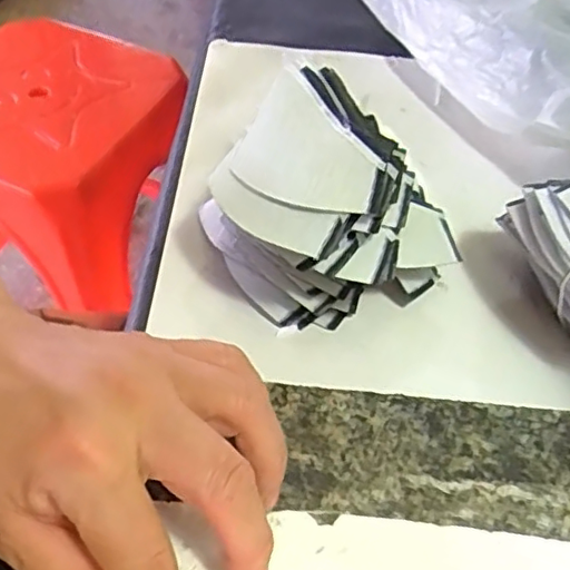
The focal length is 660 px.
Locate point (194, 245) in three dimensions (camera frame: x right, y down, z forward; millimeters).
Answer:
(-51, -22, 372)

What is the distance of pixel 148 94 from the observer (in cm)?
85.0

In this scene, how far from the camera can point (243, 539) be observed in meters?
0.213

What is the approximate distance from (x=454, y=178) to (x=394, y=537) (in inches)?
9.55

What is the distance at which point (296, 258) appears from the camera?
29.9 cm

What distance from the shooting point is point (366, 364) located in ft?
1.123

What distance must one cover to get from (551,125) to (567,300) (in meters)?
0.114

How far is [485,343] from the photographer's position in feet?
1.133

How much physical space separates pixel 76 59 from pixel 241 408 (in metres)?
0.825

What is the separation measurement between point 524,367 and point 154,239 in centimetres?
21.2

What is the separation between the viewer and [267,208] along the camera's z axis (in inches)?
11.96

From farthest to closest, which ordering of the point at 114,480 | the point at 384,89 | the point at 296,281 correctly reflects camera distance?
the point at 384,89
the point at 296,281
the point at 114,480

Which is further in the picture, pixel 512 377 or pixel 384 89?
pixel 384 89

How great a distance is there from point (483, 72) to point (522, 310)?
15.3 cm

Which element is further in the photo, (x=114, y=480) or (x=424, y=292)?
(x=424, y=292)

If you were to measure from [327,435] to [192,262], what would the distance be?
0.447 ft

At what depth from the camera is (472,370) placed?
339 millimetres

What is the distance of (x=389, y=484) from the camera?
261 mm

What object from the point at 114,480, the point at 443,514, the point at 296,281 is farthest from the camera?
the point at 296,281

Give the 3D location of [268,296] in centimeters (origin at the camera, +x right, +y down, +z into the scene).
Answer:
(-0.8, 0.6, 34.3)

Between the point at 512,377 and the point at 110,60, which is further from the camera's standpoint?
the point at 110,60

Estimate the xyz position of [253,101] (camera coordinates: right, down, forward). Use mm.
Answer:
(-22, -127, 459)

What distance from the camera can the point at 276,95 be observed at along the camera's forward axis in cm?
33.3
